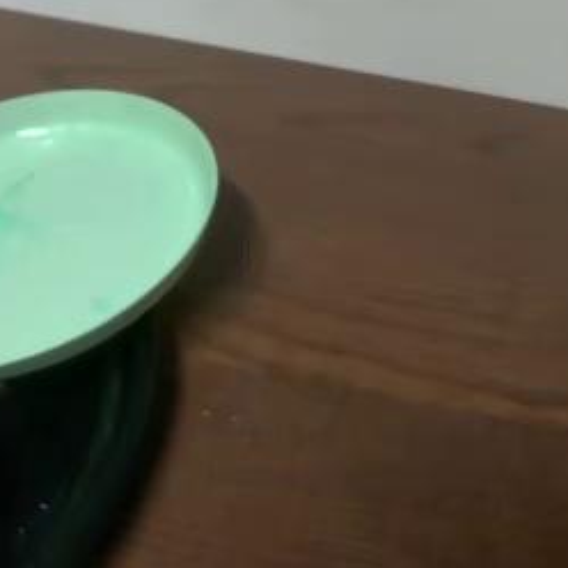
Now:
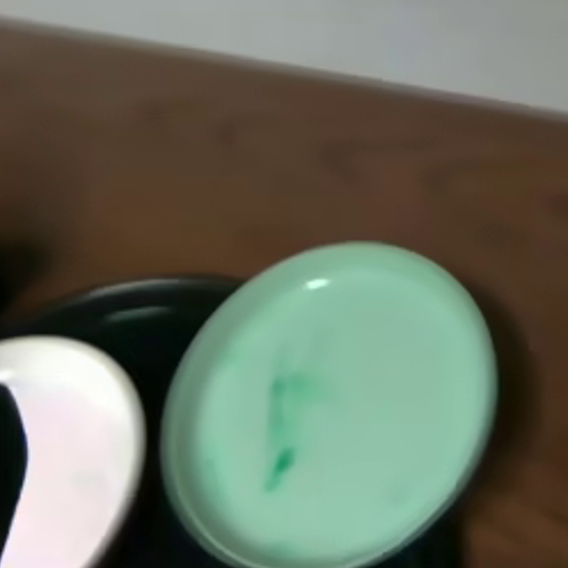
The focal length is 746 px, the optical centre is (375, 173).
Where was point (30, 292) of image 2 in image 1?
out of view
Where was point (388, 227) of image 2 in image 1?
hidden
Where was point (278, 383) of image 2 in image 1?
out of view
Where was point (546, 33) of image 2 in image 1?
out of view
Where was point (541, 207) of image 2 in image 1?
[273, 120]
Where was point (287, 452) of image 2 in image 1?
out of view
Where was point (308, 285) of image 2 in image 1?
[17, 133]
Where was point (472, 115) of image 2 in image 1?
[207, 56]
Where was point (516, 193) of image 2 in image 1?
[248, 109]
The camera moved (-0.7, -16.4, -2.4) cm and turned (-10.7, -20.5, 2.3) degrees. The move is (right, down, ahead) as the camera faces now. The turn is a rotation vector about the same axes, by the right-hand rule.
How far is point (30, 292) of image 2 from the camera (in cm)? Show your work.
In image 1: out of view, so can't triangulate
Estimated depth ≈ 54.1 cm
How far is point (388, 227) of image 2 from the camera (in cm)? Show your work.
In image 1: hidden, so can't triangulate
Estimated depth ≈ 54.3 cm
